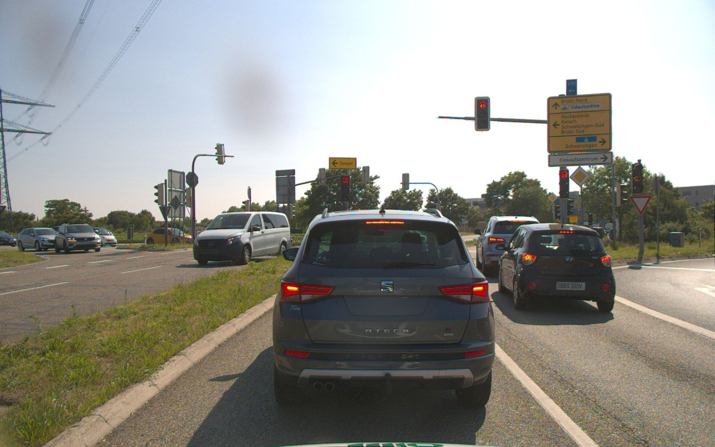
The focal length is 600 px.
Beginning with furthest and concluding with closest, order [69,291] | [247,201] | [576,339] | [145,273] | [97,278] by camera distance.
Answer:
[247,201] → [145,273] → [97,278] → [69,291] → [576,339]

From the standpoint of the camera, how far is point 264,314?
990cm

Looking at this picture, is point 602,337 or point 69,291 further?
point 69,291

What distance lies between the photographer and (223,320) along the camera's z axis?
8294 millimetres

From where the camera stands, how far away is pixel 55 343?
6123mm

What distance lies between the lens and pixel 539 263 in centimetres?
1032

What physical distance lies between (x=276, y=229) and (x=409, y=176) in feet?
96.2

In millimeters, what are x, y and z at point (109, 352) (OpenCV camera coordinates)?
(-2592, 1290, 6135)

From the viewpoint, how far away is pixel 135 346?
6336 millimetres

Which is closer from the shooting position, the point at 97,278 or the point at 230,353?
the point at 230,353

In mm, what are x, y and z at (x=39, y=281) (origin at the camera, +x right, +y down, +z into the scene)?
(-8237, 1491, 15305)

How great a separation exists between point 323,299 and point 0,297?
1025 cm

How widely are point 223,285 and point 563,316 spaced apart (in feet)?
22.0

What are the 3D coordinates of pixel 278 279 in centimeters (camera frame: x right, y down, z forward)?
(-193, 130, 1371)

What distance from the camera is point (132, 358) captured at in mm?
5940

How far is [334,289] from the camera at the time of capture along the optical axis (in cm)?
444

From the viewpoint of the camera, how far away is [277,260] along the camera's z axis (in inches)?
763

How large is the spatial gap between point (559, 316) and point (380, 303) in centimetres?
647

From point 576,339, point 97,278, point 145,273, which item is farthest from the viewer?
point 145,273

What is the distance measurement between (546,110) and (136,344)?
2184cm

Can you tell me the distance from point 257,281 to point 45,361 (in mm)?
7702

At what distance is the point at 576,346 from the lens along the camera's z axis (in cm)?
748

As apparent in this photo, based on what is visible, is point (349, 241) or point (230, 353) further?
point (230, 353)
